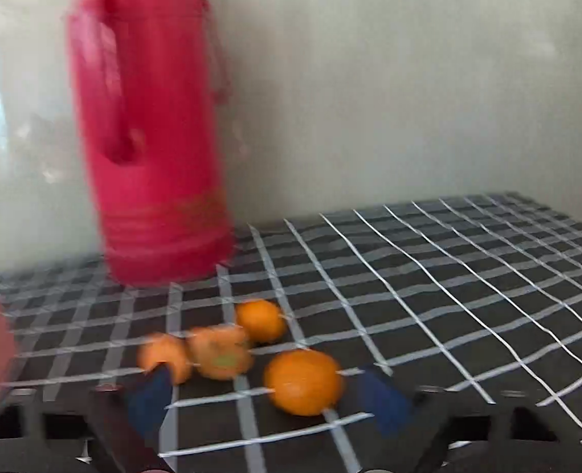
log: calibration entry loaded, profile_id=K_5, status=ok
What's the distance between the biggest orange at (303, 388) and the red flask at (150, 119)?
253 mm
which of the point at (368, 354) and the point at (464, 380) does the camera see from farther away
the point at (368, 354)
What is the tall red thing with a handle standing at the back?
a jug or flask
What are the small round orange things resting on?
a dark surface with white grid lines
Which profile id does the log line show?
K_5
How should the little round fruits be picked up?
gently, without squeezing them
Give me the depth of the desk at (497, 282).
319 mm
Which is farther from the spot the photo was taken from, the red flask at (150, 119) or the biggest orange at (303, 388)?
the red flask
